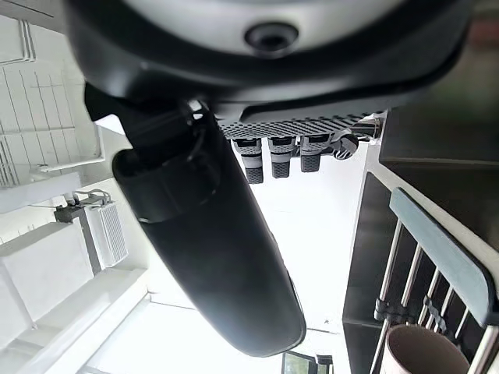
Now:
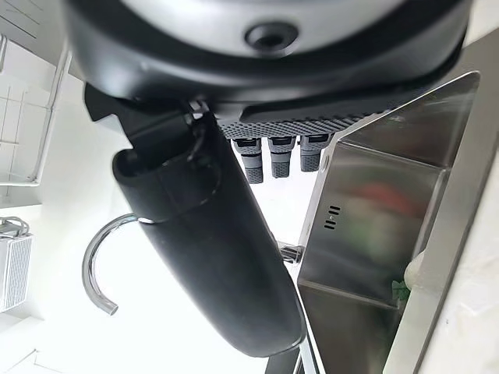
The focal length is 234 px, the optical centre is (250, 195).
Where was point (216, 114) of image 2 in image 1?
on the gripper
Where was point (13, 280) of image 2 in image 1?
[113, 240]
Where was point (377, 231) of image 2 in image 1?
[484, 69]
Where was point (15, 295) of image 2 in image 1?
[118, 252]
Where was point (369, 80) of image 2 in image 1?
on the gripper
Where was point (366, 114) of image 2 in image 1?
on the gripper
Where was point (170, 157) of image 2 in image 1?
on the gripper
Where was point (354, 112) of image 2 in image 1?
on the gripper
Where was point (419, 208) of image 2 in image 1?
out of view
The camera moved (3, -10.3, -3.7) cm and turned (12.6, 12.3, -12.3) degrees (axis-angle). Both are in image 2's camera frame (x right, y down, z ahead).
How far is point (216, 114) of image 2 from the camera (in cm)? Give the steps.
In image 1: it moves with the camera, so can't triangulate
Depth by eye ≈ 6.1 cm
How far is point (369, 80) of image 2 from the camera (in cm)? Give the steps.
In image 1: it moves with the camera, so can't triangulate
Depth by eye ≈ 5.2 cm
